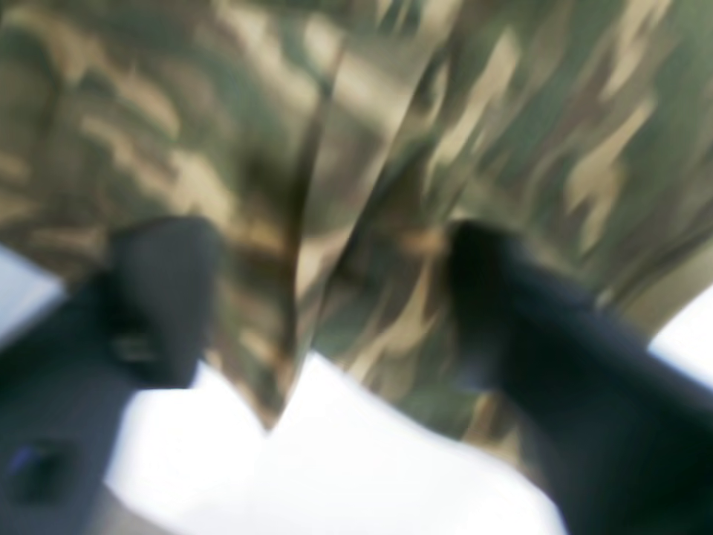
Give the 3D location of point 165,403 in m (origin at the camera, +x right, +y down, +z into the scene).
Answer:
(-0.099, 0.070, 0.203)

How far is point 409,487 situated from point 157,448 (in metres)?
0.131

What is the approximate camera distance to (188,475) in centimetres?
20.7

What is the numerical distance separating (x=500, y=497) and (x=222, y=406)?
144 millimetres

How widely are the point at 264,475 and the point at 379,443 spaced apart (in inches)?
2.47

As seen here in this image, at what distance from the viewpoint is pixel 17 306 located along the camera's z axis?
20.0 cm

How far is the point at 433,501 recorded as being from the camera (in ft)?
0.669

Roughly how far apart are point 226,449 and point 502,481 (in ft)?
0.452

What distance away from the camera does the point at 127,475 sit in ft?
0.680

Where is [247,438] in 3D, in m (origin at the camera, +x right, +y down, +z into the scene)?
(-0.055, 0.087, 0.203)

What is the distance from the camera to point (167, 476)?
0.207 meters

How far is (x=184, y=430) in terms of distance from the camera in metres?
0.204

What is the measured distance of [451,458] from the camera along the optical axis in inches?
7.86

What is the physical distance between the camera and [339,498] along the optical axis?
205mm

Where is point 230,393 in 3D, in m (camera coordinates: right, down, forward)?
(-0.063, 0.062, 0.198)

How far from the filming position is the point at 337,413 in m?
0.197
